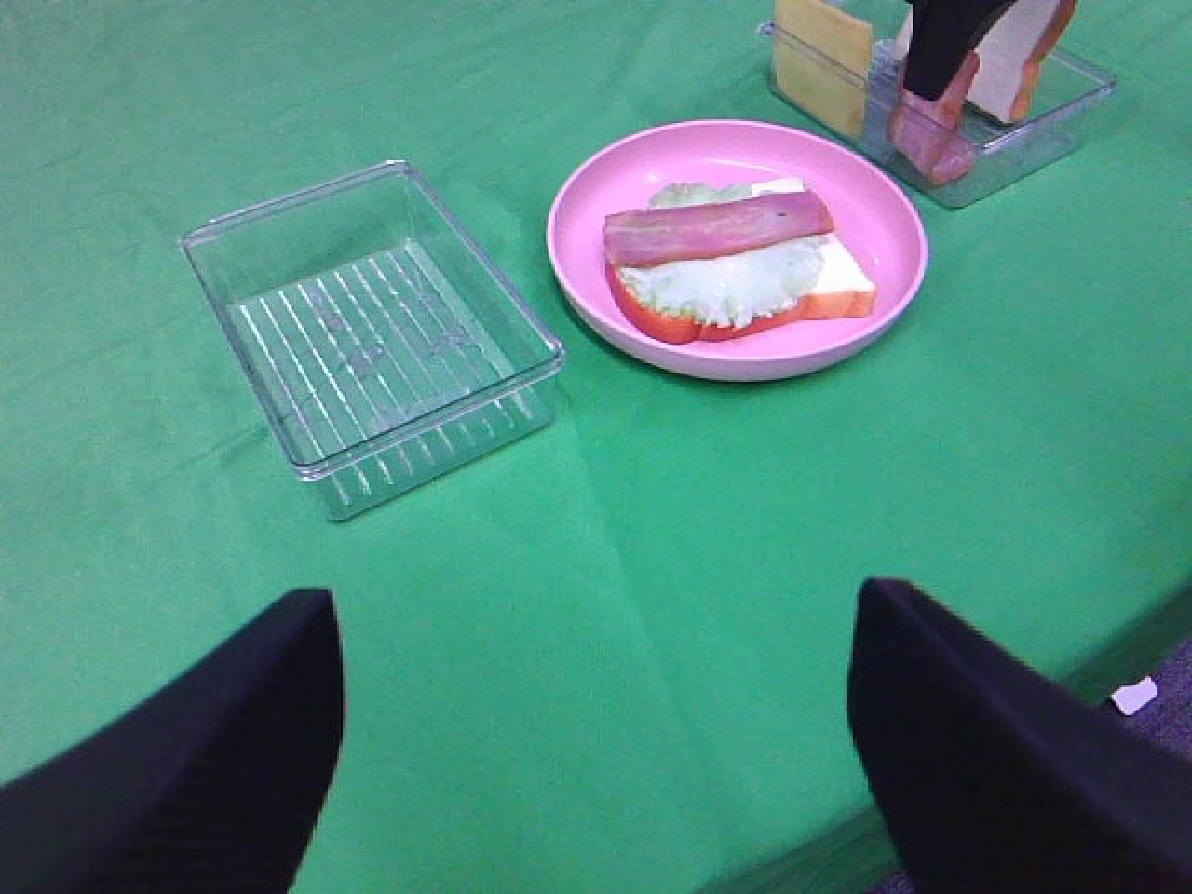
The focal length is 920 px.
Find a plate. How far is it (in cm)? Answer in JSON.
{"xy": [721, 153], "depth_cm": 58.6}
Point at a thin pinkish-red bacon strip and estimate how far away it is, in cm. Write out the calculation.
Location: (652, 237)
Endpoints: (606, 242), (829, 214)
Size in pixels = √((829 - 606)² + (242 - 214)²) = 225 px
Physical size ≈ 12.6 cm
Depth = focal length · physical size / size in pixels = 920 · 12.6 / 225 = 51.5 cm
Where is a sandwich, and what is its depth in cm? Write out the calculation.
Location: (742, 259)
Endpoints: (608, 277), (836, 238)
Size in pixels = √((836 - 608)² + (277 - 238)²) = 231 px
Physical size ≈ 13.0 cm
Depth = focal length · physical size / size in pixels = 920 · 13.0 / 231 = 51.8 cm
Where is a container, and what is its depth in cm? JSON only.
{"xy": [395, 358], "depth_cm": 49.7}
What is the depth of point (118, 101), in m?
0.671
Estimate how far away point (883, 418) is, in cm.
46.6
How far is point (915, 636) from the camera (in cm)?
10.0
